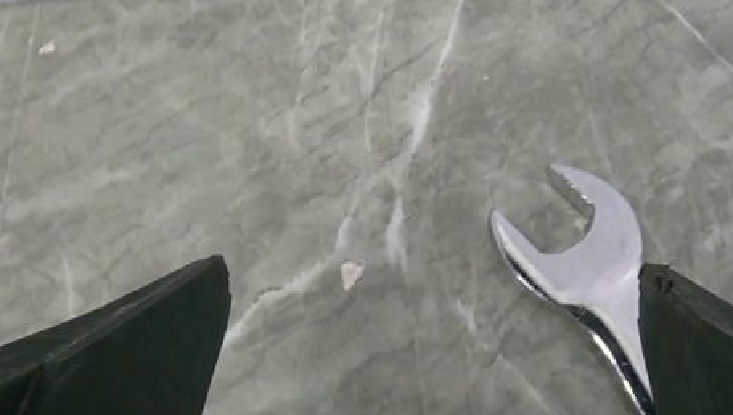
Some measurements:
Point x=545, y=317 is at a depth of 7.8 in.
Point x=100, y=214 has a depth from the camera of 8.8 in.
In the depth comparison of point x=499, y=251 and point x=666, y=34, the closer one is point x=499, y=251.
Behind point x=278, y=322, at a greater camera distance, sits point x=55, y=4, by 2.2 in.
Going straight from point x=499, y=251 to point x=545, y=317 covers 0.9 in.
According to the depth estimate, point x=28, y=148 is 9.3 in from the camera.
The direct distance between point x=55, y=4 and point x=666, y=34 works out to 8.6 in.
